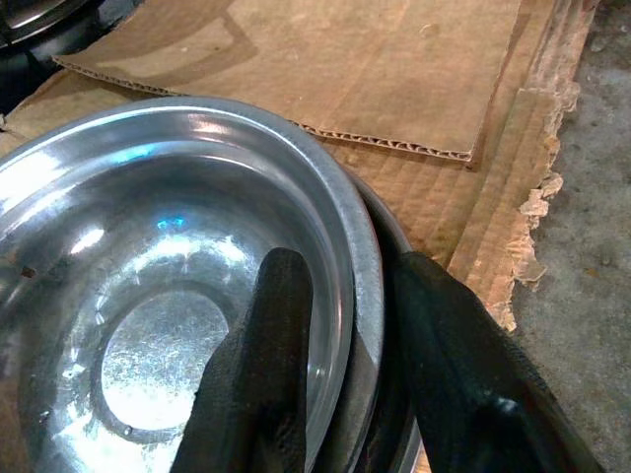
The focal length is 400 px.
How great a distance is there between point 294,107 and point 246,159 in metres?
0.071

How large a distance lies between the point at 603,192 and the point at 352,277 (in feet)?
0.443

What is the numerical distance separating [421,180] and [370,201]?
6.1 centimetres

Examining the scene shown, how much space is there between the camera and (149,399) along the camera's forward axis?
134mm

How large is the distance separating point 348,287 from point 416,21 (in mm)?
186

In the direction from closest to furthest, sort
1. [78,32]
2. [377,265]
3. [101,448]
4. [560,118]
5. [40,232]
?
[377,265] < [101,448] < [40,232] < [560,118] < [78,32]

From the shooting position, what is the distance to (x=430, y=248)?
15.4 centimetres

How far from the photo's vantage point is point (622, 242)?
153 mm

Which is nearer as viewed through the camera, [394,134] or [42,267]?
[42,267]

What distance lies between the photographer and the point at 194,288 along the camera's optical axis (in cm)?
15.2

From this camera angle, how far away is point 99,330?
0.488 ft

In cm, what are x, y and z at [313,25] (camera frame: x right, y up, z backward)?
(-0.2, 12.2, -23.4)

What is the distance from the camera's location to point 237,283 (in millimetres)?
148

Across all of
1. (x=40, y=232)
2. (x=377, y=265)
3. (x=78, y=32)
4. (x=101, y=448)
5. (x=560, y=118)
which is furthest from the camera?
(x=78, y=32)

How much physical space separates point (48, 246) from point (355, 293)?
12.6cm

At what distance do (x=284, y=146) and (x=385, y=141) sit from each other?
6.8cm

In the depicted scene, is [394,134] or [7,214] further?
[394,134]

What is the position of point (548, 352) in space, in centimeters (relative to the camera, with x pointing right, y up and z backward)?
(8.0, -4.1, -13.7)

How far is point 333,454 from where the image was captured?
7.4cm

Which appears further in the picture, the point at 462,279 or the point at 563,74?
the point at 563,74

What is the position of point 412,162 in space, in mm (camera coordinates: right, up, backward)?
(43, 31, -176)

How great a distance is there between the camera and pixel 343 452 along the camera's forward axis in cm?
7.4

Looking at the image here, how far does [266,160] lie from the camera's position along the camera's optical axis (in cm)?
13.4
